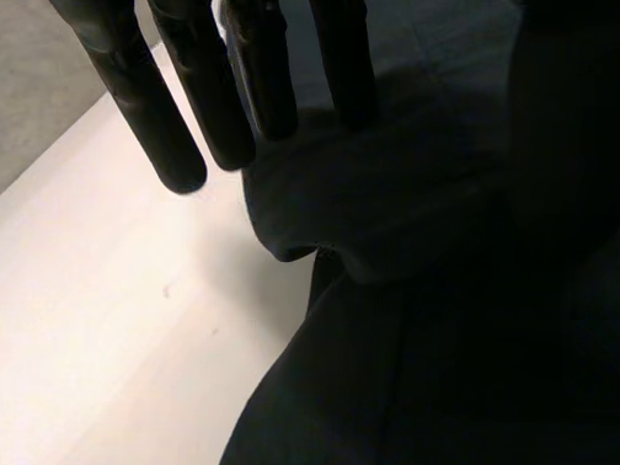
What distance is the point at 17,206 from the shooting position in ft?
1.65

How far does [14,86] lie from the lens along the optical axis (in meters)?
0.61

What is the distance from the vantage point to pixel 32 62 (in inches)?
24.13

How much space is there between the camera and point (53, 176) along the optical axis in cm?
50.3

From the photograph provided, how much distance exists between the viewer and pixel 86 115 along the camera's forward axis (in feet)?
2.05

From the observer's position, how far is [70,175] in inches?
18.34

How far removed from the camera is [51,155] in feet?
1.90
